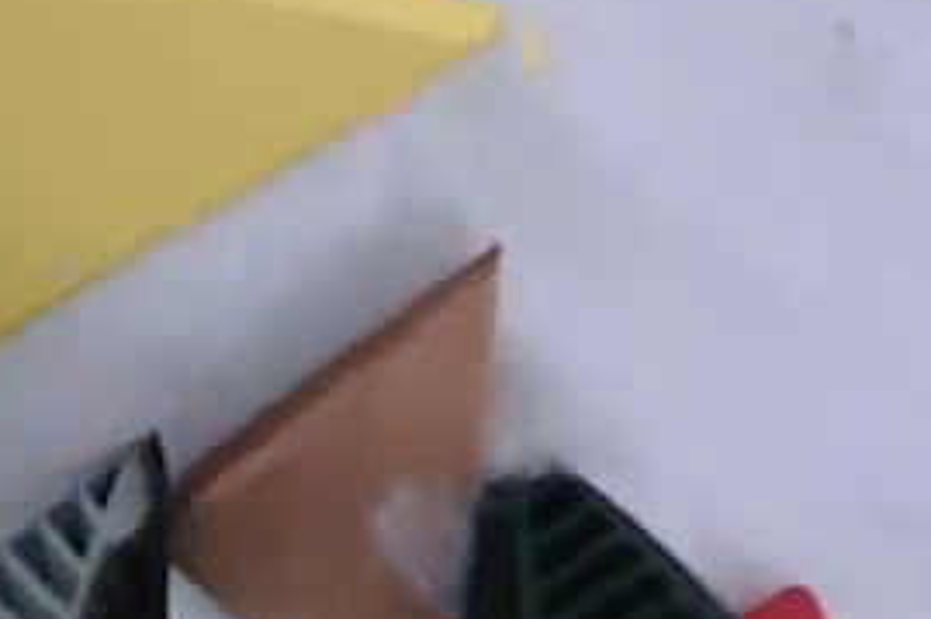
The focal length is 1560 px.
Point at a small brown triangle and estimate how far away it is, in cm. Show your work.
Pixel: (327, 520)
Edge pixels: (185, 512), (464, 536)
Span in pixels = sqrt((464 - 185)^2 + (536 - 512)^2) = 280 px
Real span ≈ 2.2 cm
Distance = focal length * real span / span in pixels = 1560 * 2.2 / 280 = 12.3 cm
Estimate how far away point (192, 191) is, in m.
0.105
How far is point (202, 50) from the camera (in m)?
0.101
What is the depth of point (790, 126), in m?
0.109
